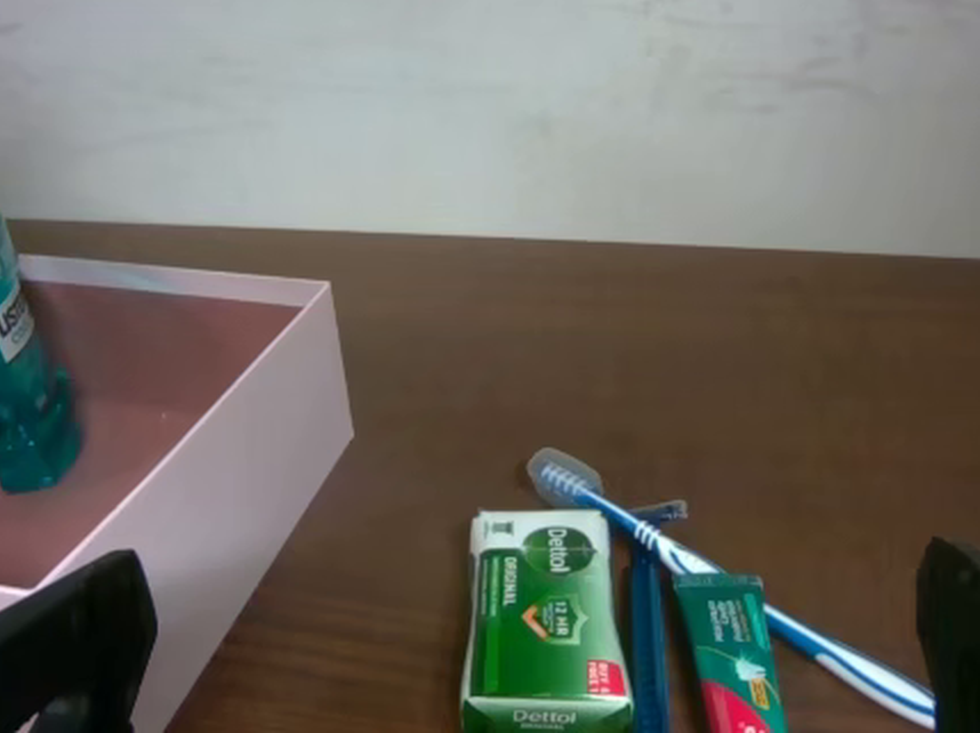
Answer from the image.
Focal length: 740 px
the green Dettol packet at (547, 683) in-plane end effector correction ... right 1.2 cm, down 13.4 cm
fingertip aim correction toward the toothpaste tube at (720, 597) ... right 8.0 cm, down 14.1 cm
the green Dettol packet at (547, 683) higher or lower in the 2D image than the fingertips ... lower
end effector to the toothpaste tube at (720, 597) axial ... 14.0 cm
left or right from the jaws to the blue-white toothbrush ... right
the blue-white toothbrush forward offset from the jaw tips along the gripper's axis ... 20.1 cm
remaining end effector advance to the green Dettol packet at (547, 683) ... 9.5 cm
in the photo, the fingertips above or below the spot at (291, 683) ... above
